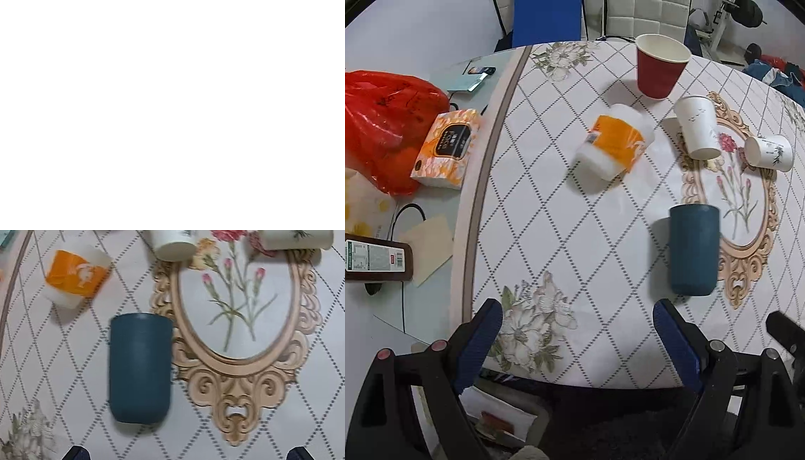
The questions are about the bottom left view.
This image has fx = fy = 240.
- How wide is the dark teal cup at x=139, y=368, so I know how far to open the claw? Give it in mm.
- Around 65 mm, I'd say.
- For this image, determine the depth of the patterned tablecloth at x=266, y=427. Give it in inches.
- It's roughly 9.7 in from the lens.
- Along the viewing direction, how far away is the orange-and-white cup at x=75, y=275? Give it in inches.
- Looks like 9.6 in.
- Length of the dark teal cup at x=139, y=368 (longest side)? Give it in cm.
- Around 11.0 cm long.
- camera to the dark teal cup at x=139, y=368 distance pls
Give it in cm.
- The depth is 21.8 cm.
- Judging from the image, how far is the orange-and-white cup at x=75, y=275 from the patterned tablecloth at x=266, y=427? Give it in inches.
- My estimate is 11.3 in.
